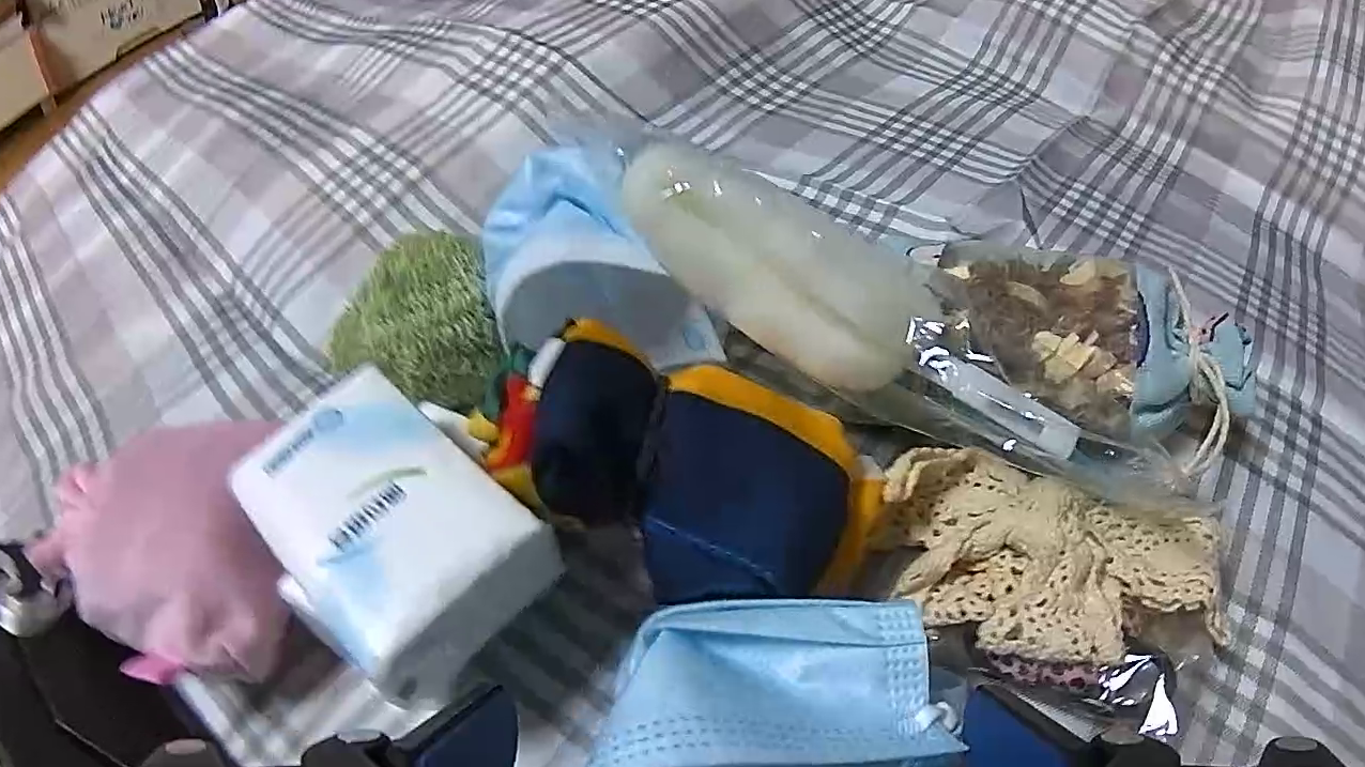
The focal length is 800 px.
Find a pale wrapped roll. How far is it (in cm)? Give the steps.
Position in the image: (781, 266)
Edges: (735, 327), (803, 201)
Size in the image = √((803 - 735)² + (327 - 201)²) = 143 px
True size ≈ 3.5 cm
Distance = focal length × true size / size in the image = 800 × 3.5 / 143 = 19.6 cm
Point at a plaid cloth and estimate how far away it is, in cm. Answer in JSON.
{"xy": [1048, 63], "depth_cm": 38.9}
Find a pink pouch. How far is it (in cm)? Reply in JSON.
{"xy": [171, 545], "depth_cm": 16.9}
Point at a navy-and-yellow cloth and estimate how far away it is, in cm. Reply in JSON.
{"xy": [727, 480], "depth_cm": 17.4}
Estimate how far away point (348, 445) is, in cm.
16.8
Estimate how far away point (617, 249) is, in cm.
19.5
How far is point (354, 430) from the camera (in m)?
0.170
